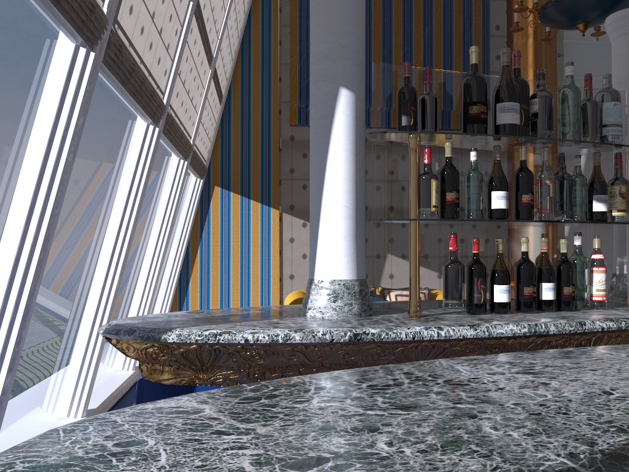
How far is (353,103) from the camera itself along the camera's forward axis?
5.50ft

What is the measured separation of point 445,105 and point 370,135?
0.36 m

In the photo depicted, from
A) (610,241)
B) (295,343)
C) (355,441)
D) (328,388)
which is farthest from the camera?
(610,241)

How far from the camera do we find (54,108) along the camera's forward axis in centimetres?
237

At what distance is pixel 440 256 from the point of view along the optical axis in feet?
5.99

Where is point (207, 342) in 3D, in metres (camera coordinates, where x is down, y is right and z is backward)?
(0.26, -0.31, -1.40)

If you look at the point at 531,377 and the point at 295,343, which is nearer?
the point at 531,377

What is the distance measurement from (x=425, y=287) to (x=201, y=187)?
5452 millimetres

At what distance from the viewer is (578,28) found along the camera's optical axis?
416 centimetres

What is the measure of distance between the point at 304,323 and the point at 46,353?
23.6 meters

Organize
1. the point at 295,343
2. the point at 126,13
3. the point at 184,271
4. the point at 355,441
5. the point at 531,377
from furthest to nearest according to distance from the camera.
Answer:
the point at 184,271 → the point at 126,13 → the point at 295,343 → the point at 531,377 → the point at 355,441

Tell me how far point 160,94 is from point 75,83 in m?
1.45

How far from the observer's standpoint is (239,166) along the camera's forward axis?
6973 mm

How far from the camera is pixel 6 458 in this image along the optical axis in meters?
0.54

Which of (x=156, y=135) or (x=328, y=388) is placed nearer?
(x=328, y=388)

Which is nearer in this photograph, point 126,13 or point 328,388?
point 328,388

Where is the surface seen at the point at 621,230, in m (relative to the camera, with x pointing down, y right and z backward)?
(-0.04, 1.12, -2.06)

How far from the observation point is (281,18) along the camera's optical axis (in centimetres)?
718

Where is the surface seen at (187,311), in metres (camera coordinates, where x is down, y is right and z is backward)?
(0.23, -0.46, -1.82)

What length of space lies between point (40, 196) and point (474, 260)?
185cm

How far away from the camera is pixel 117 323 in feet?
5.03

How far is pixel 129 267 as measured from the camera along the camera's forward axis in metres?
23.7

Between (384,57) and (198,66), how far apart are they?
304 centimetres
